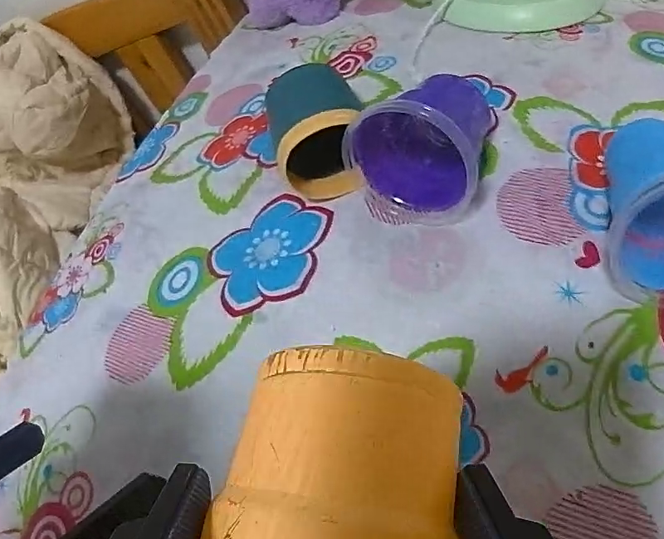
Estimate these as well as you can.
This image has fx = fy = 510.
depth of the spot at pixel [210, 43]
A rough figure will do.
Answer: Relative to the camera, the spot at pixel [210, 43] sits at a depth of 67 centimetres.
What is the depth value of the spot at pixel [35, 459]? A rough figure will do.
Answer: The spot at pixel [35, 459] has a depth from the camera of 30 centimetres.
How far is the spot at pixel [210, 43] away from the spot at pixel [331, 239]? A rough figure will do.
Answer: The spot at pixel [331, 239] lies at a distance from the spot at pixel [210, 43] of about 50 centimetres.
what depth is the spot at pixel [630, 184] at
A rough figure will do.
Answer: The spot at pixel [630, 184] lies at roughly 20 centimetres from the camera.
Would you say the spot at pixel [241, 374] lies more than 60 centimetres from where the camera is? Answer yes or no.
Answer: No.
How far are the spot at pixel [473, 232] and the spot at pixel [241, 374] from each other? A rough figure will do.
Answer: The distance of the spot at pixel [473, 232] from the spot at pixel [241, 374] is about 16 centimetres.
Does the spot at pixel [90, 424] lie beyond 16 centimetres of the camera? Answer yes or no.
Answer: Yes.
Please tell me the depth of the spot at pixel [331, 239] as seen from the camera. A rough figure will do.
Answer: Relative to the camera, the spot at pixel [331, 239] sits at a depth of 32 centimetres.
